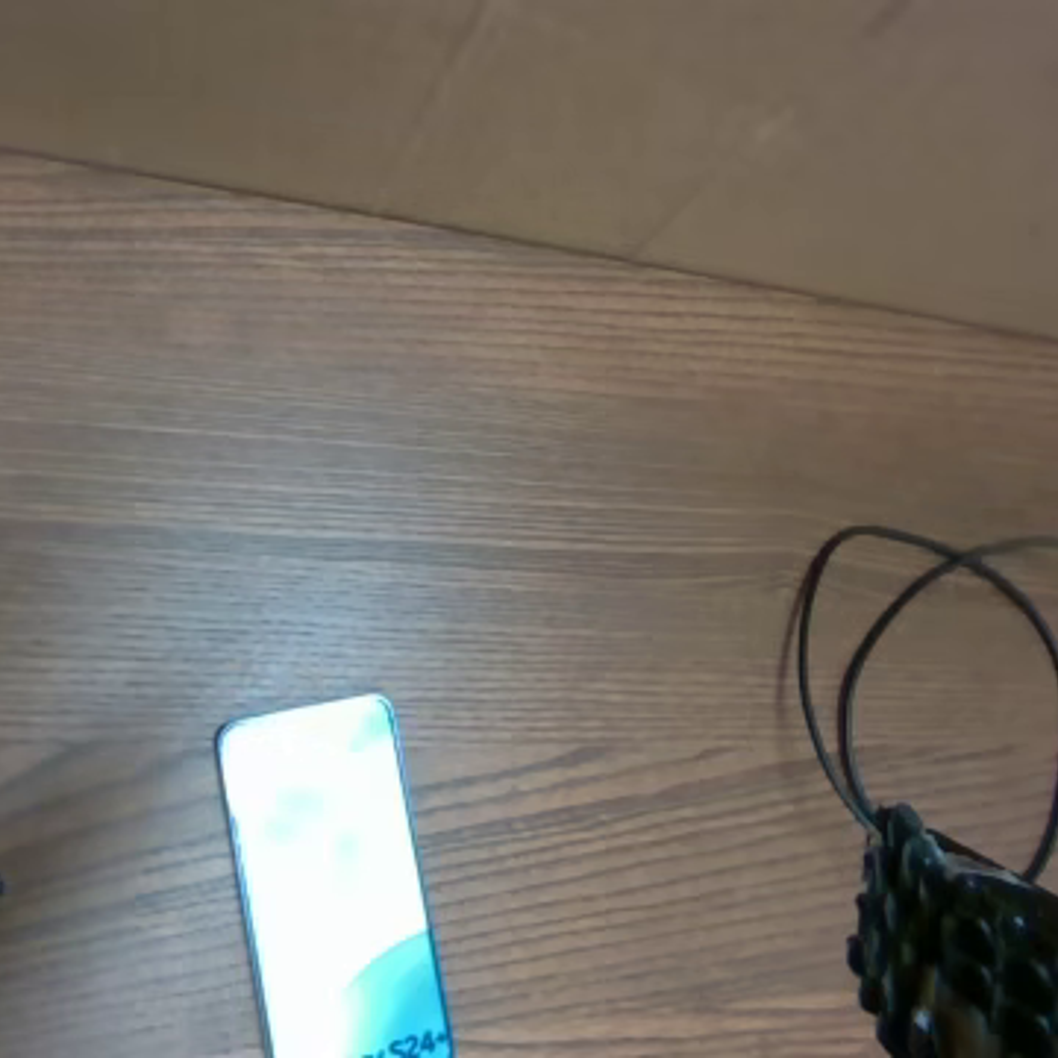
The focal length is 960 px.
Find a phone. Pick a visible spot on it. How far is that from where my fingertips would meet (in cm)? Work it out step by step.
Where the fingertips would meet: at (410, 868), depth: about 9.5 cm
Phone: at (348, 974), depth: about 38.9 cm
Forward = object depth - fingertip depth = 38.9 - 9.5 = 29.4 cm
Right of the fingertips: about -2.8 cm
Down from the fingertips: about 14.7 cm
Total distance = sqrt(forward^2 + right^2 + down^2) = sqrt(29.4^2 + (-2.8)^2 + 14.7^2) = 33.0 cm
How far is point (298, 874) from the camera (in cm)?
39.0
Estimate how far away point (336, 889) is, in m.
0.393
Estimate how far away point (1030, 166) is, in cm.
43.8
